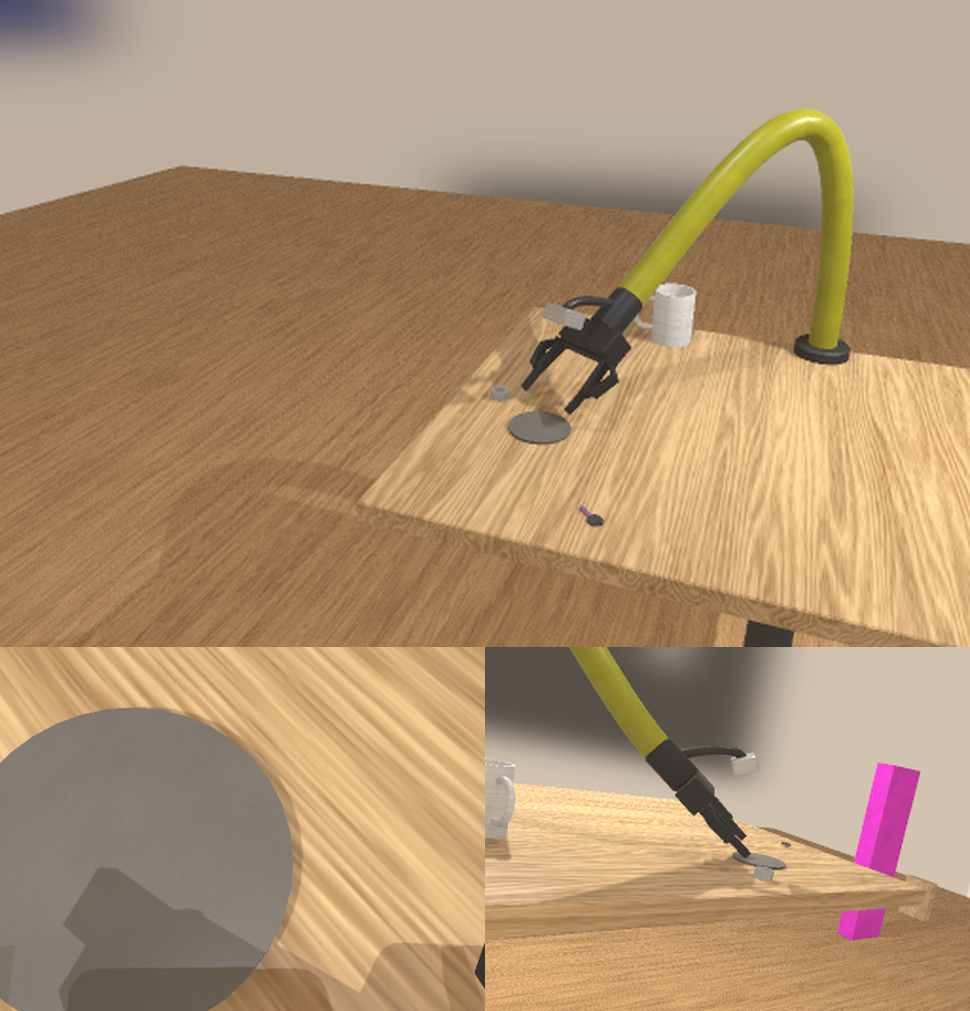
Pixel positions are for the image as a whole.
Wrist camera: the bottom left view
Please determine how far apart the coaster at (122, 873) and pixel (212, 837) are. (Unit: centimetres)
2.5 centimetres
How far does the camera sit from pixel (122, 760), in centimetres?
15.2 centimetres
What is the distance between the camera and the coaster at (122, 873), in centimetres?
13.9 centimetres
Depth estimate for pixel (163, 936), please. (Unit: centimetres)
13.4 centimetres
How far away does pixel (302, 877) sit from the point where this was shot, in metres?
0.145 metres
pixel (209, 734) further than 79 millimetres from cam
Yes
